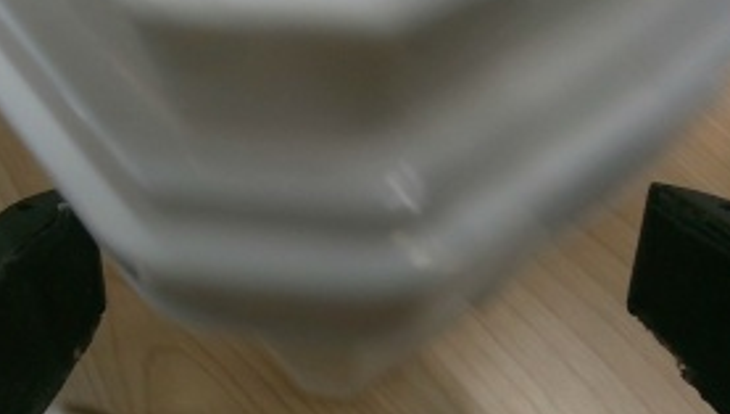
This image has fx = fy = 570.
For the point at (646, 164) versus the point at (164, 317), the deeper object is the point at (646, 164).
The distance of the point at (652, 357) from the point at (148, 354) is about 139 millimeters.
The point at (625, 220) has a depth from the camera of 184 millimeters.
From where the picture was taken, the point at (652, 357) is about 165 millimeters away.
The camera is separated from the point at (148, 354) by 161 millimeters.
